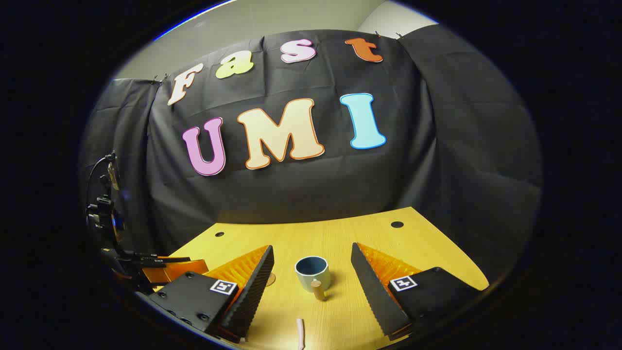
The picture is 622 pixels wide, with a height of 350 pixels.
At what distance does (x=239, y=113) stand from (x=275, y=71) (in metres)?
0.330

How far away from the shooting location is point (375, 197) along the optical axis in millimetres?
719

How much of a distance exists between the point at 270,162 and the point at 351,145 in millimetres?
384

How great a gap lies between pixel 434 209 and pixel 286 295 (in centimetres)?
86.2

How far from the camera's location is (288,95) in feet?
2.148

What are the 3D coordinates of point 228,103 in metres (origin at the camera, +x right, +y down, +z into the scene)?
(-0.416, -0.433, 0.618)

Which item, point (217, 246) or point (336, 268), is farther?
point (217, 246)

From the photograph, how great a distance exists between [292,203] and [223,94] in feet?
2.447

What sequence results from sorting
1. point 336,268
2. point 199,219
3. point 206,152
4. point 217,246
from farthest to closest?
point 199,219 → point 206,152 → point 217,246 → point 336,268

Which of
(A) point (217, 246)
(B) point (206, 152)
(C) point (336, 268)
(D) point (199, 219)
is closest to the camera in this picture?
(C) point (336, 268)

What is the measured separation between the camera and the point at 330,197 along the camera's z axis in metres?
0.729

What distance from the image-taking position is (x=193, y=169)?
26.69 inches

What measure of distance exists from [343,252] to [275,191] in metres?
0.451

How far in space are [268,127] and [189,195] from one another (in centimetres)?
65.5

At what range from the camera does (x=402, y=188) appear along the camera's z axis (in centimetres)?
71.6

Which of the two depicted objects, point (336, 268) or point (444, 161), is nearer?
point (336, 268)

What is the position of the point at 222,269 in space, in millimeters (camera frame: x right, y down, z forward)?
(-67, 77, 84)

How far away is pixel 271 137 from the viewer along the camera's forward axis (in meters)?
0.683

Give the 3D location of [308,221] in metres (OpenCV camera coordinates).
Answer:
(-0.015, 0.246, 0.764)

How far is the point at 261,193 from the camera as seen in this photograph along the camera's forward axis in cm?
74.0

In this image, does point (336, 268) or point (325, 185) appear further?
point (325, 185)

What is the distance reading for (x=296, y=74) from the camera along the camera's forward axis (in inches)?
25.04

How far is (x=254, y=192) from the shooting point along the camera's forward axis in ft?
2.425
